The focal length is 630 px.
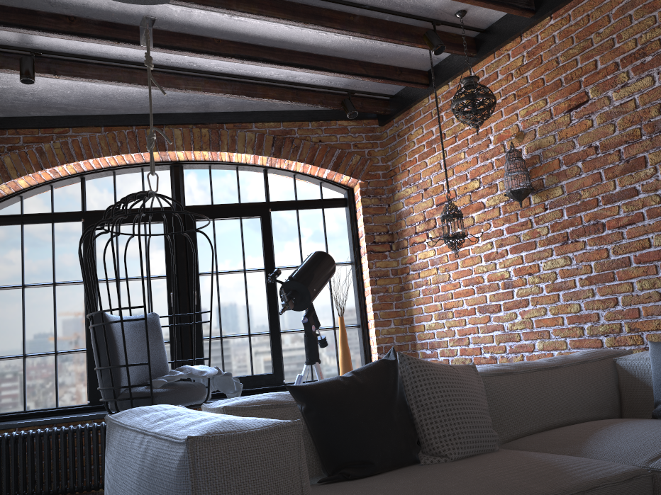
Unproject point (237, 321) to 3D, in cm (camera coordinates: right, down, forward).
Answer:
(-618, 492, 4201)

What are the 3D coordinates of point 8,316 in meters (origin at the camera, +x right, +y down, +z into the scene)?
(-19.50, 4.21, 38.16)

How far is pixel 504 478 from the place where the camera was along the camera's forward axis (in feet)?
5.82

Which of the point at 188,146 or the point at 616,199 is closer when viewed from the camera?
the point at 616,199

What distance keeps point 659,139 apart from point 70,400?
40.9 metres

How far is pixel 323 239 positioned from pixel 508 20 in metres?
39.5

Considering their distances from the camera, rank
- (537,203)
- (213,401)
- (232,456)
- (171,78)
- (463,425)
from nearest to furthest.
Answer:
(232,456) < (463,425) < (537,203) < (171,78) < (213,401)

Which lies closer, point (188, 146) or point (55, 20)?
point (55, 20)

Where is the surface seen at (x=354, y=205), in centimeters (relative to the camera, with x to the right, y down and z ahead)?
(20, -35, 526)

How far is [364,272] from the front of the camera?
5.13m

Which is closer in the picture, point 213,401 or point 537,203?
point 537,203

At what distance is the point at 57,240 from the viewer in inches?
1577

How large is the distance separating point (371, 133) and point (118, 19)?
2.29 m

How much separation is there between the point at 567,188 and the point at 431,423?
1977 mm

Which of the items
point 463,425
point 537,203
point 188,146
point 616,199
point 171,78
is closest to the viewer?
point 463,425

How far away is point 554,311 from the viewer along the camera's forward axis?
362cm

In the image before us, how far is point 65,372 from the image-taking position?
127 ft

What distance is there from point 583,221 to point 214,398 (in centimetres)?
294

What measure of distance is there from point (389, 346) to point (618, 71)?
2570mm

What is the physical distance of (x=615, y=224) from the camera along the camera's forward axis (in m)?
3.26

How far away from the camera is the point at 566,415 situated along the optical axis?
2626 millimetres

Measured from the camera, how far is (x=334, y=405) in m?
2.02

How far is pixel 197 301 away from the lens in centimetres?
495
